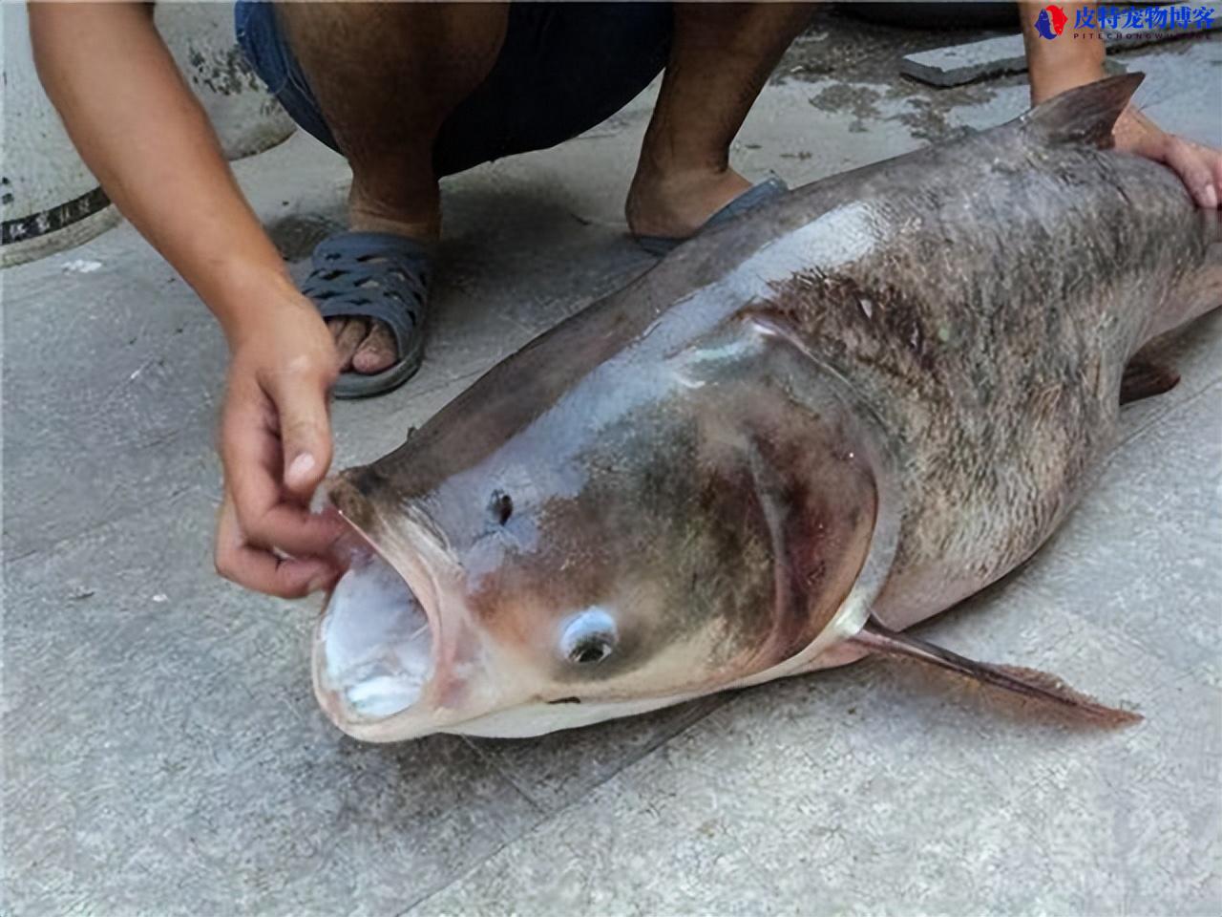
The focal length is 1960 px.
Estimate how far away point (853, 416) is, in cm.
120.1
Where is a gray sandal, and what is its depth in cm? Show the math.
Position in the image: (373, 297)
Edge pixels: (361, 232), (392, 388)
Size in pixels = √((392 − 361)² + (388 − 232)²) = 159 px
Physical size ≈ 14.0 cm
Depth = focal length × physical size / size in pixels = 1960 × 14.0 / 159 = 172.6 cm
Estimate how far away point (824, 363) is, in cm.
120.4
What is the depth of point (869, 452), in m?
1.203
